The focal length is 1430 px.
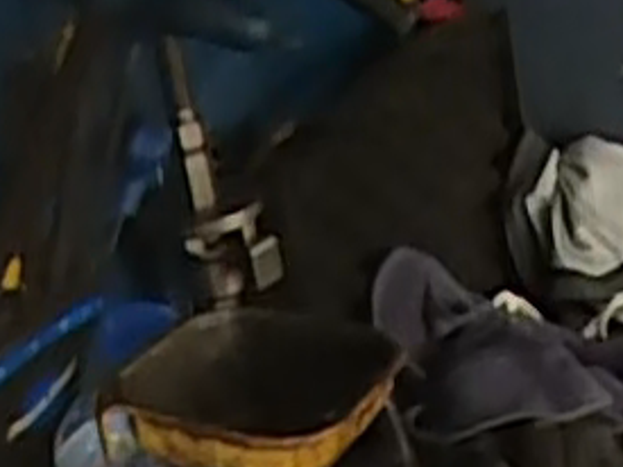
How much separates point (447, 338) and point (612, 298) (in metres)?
0.159

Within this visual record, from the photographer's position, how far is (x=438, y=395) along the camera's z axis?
2.726ft

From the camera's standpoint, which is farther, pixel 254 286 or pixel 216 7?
pixel 254 286

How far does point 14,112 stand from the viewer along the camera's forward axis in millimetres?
580

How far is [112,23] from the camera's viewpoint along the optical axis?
54.1 centimetres

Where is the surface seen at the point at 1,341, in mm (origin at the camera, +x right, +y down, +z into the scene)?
(-131, 45, 595)

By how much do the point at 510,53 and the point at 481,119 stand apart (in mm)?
49

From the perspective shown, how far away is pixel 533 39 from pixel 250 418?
0.538 m

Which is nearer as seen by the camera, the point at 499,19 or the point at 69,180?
the point at 69,180

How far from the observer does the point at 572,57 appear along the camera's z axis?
1.030 m

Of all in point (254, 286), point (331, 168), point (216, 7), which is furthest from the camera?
point (331, 168)

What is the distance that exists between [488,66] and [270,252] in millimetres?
310

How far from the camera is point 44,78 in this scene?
0.569 meters

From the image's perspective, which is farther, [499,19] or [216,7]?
[499,19]

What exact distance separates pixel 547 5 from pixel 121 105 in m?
0.446

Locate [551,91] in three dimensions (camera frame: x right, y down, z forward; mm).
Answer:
(167, -99, 1032)

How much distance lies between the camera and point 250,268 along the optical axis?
2.467 feet

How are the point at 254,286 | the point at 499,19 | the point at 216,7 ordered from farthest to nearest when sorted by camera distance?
1. the point at 499,19
2. the point at 254,286
3. the point at 216,7

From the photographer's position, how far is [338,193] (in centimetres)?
90.5

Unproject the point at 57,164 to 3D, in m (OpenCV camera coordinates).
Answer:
(-0.109, -0.030, 0.612)

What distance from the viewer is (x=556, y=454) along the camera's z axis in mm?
825

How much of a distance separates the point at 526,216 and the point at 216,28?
18.18 inches

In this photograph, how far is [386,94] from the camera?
2.890ft
